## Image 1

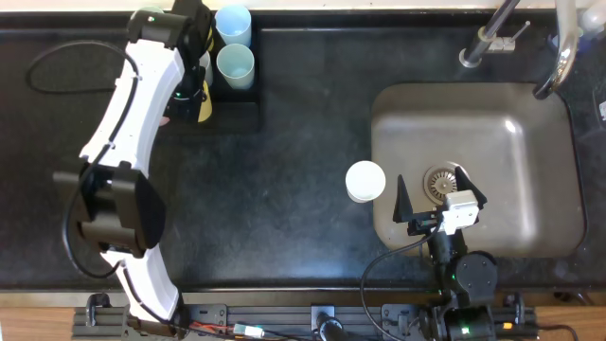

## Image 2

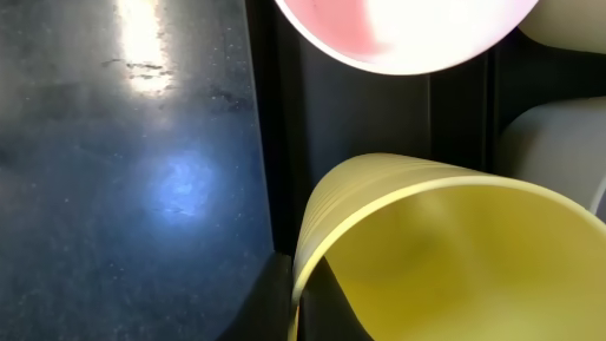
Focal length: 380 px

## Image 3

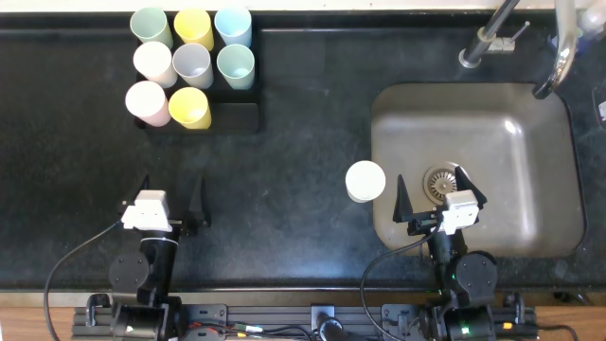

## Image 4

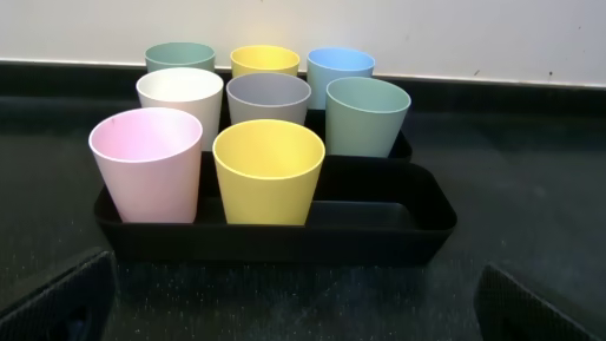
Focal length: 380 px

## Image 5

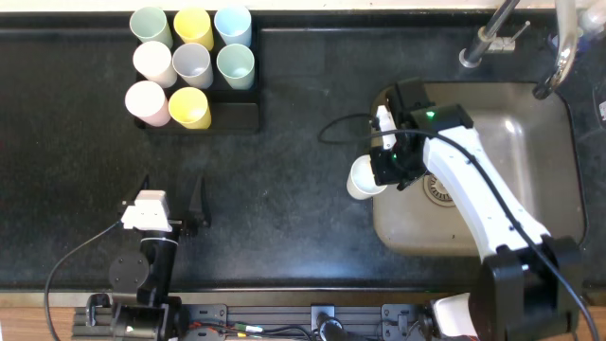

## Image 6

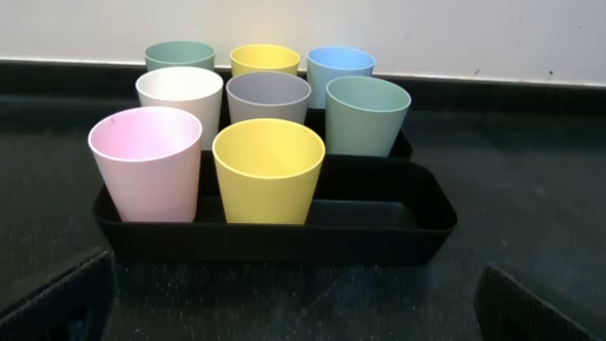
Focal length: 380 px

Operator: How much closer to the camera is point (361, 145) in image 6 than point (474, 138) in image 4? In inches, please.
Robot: 5.6 inches
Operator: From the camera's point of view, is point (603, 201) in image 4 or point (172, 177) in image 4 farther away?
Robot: point (603, 201) in image 4
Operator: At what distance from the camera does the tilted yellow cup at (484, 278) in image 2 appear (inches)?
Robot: roughly 5.1 inches
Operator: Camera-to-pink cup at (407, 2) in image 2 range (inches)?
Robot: roughly 6.7 inches
